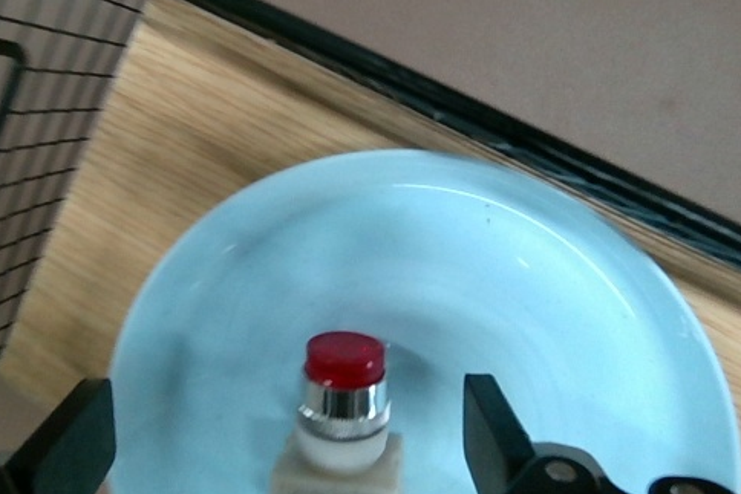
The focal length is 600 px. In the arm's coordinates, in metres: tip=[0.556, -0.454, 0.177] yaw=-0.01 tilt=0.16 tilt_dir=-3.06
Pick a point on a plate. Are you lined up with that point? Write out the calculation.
Plate: at (458, 259)
Where the gripper would land: (299, 374)
Gap right in the picture ≈ 0.047 m
Gap up in the picture ≈ 0.030 m
Picture right, in the arm's axes = (cos(yaw), sin(yaw)) = (cos(-0.01), sin(-0.01)) = (1.000, -0.010)
Picture up, in the arm's axes = (-sin(yaw), cos(yaw)) = (0.010, 1.000)
Move = gap right × picture right + gap up × picture up = 0.047 × (1.000, -0.010) + 0.030 × (0.010, 1.000) = (0.047, 0.030) m
New position = tip + move = (0.556, -0.454) + (0.047, 0.030) = (0.603, -0.424) m
Distance to move = √(0.047² + 0.030²) = 0.056 m
Lined up (within 0.02 m)? 0.056 ≥ 0.02, so no
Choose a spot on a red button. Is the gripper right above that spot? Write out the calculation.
Red button: at (346, 361)
Where the gripper would land: (299, 374)
Gap right in the picture ≈ 0.014 m
Gap up in the picture ≈ 0.005 m
Picture right, in the arm's axes = (cos(yaw), sin(yaw)) = (cos(-0.01), sin(-0.01)) = (1.000, -0.010)
Picture up, in the arm's axes = (-sin(yaw), cos(yaw)) = (0.010, 1.000)
Move = gap right × picture right + gap up × picture up = 0.014 × (1.000, -0.010) + 0.005 × (0.010, 1.000) = (0.014, 0.005) m
New position = tip + move = (0.556, -0.454) + (0.014, 0.005) = (0.570, -0.449) m
Distance to move = √(0.014² + 0.005²) = 0.015 m
Lined up (within 0.02 m)? 0.015 < 0.02, so yes
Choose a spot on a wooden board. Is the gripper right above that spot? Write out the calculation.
Wooden board: at (213, 109)
Where the gripper would land: (299, 374)
Gap right in the picture ≈ -0.033 m
Gap up in the picture ≈ 0.078 m
Picture right, in the arm's axes = (cos(yaw), sin(yaw)) = (cos(-0.01), sin(-0.01)) = (1.000, -0.010)
Picture up, in the arm's axes = (-sin(yaw), cos(yaw)) = (0.010, 1.000)
Move = gap right × picture right + gap up × picture up = -0.033 × (1.000, -0.010) + 0.078 × (0.010, 1.000) = (-0.032, 0.078) m
New position = tip + move = (0.556, -0.454) + (-0.032, 0.078) = (0.524, -0.376) m
Distance to move = √((-0.032)² + 0.078²) = 0.084 m
Lined up (within 0.02 m)? 0.084 ≥ 0.02, so no
